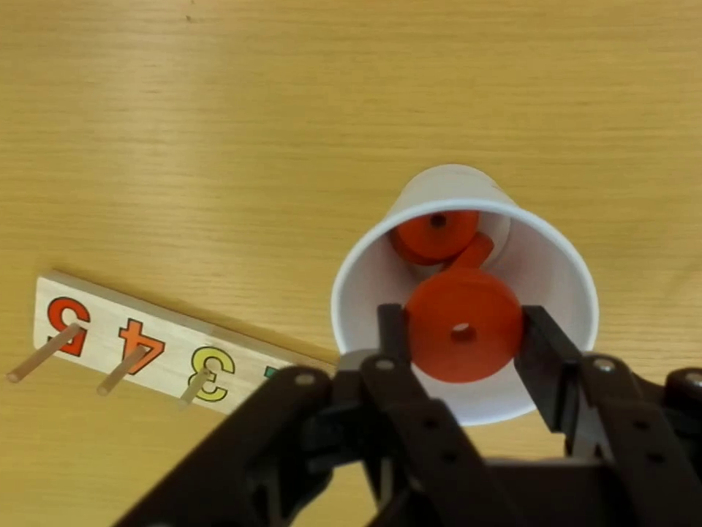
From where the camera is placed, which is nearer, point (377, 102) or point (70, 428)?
point (377, 102)

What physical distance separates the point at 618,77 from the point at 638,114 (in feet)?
0.066

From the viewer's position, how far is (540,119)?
10.01 inches

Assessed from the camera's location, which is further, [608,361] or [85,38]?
[85,38]

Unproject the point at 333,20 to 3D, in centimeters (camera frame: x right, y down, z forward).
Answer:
(-0.8, -11.3, 25.0)

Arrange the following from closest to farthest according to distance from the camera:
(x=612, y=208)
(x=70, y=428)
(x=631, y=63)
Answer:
1. (x=631, y=63)
2. (x=612, y=208)
3. (x=70, y=428)

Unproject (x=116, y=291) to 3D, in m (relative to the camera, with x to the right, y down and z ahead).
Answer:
(-0.140, 0.017, 0.326)

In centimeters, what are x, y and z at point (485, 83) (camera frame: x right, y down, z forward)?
(6.3, -8.5, 25.1)

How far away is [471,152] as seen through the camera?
26.5 centimetres

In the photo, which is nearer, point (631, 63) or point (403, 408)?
point (403, 408)

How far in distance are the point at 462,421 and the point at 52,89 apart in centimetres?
26.0

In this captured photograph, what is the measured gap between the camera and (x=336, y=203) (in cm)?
28.6

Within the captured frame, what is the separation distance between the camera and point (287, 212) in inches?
11.50

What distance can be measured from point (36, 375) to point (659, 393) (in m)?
0.374

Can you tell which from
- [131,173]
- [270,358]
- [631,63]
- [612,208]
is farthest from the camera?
[270,358]

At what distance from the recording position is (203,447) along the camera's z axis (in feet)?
0.320

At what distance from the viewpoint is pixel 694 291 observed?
0.277 meters

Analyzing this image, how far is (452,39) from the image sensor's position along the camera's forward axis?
24.6 centimetres

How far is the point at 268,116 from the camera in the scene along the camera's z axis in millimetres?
273

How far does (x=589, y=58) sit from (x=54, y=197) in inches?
11.36

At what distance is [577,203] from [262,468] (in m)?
0.226

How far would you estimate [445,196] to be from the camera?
17.4 centimetres

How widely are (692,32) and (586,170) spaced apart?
7.1cm
